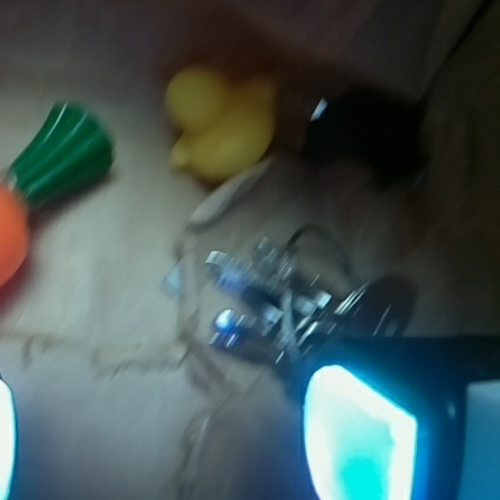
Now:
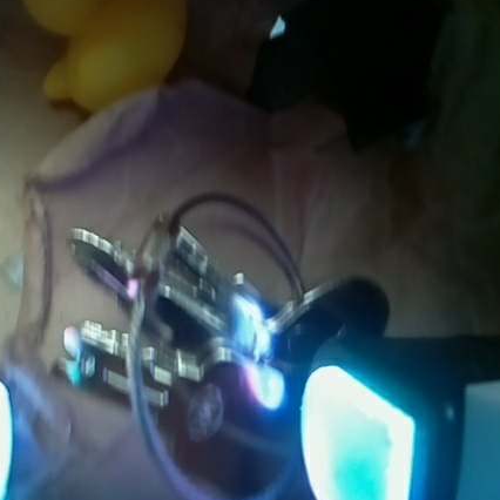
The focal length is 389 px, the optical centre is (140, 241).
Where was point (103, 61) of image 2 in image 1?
[224, 146]
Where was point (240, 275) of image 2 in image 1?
[317, 276]
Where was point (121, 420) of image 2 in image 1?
[253, 372]
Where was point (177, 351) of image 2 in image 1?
[283, 326]
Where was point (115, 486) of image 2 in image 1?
[254, 416]
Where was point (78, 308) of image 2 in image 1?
[216, 303]
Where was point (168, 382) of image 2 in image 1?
[280, 347]
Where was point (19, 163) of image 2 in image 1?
[163, 211]
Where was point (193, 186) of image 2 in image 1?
[277, 218]
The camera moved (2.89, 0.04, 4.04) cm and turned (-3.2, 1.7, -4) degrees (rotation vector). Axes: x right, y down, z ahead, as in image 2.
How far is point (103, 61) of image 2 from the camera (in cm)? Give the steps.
Match in image 1: (224, 146)
Lens distortion: small
Without the rotation = (224, 146) rotated by (3.2, -1.7, 4) degrees = (220, 129)
Parallax in x = 220 - 103 = 117 px
Pixels from centre = 220 - 140 = 80 px
Depth = (focal length × move right - pixels from centre × move ahead) / parallax = (389 × 2.89 - 80 × 4.04) / 117 = (1124.21 - 323.2) / 117 = 801.01 / 117 = 6.8 cm
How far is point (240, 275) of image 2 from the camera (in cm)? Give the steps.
Match in image 1: (317, 276)
Lens distortion: small
Without the rotation = (317, 276) rotated by (3.2, -1.7, 4) degrees = (300, 266)
Parallax in x = 300 - 240 = 60 px
Pixels from centre = 300 - 140 = 160 px
Depth = (focal length × move right - pixels from centre × move ahead) / parallax = (389 × 2.89 - 160 × 4.04) / 60 = (1124.21 - 646.4) / 60 = 477.81 / 60 = 8.0 cm
